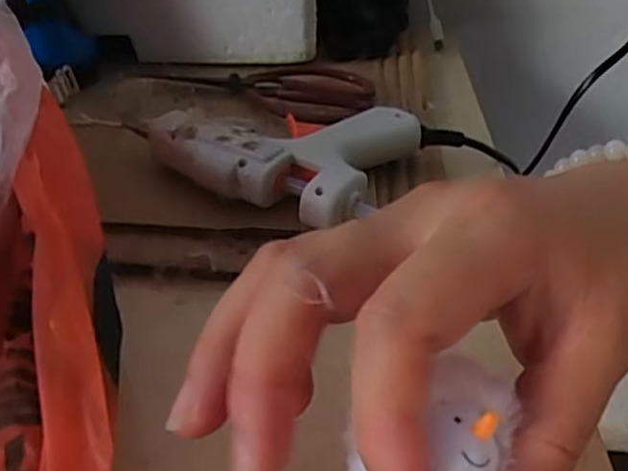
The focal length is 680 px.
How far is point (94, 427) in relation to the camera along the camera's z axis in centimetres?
17.6

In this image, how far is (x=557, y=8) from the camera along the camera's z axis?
22.38 inches

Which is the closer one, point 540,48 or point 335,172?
point 335,172

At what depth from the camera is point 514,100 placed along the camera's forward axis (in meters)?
0.602

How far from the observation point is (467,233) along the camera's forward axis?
15.5 cm

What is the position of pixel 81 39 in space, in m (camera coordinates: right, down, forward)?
(-0.146, -0.123, 0.433)

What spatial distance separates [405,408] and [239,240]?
7.38 inches

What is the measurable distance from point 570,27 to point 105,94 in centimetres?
38.9

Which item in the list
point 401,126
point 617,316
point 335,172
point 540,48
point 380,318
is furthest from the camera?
point 540,48

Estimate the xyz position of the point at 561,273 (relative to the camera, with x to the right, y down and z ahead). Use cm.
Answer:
(5.8, 0.9, 15.8)

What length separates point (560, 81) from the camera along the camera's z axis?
0.601 m

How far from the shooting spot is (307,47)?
0.468 m

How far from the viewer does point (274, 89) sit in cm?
42.4

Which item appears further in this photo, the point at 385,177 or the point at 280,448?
the point at 385,177

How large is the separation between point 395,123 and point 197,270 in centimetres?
13.7

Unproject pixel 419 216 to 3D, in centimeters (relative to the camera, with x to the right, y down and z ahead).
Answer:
(2.6, -0.5, 16.7)

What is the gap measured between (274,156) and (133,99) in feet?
0.469

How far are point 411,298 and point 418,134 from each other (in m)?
0.238

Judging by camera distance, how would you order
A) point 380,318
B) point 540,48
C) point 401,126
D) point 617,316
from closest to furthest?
1. point 380,318
2. point 617,316
3. point 401,126
4. point 540,48

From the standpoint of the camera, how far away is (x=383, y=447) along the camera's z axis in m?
0.137

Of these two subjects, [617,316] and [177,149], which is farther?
[177,149]

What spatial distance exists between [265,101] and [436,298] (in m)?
0.288

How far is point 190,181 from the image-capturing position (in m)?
0.329
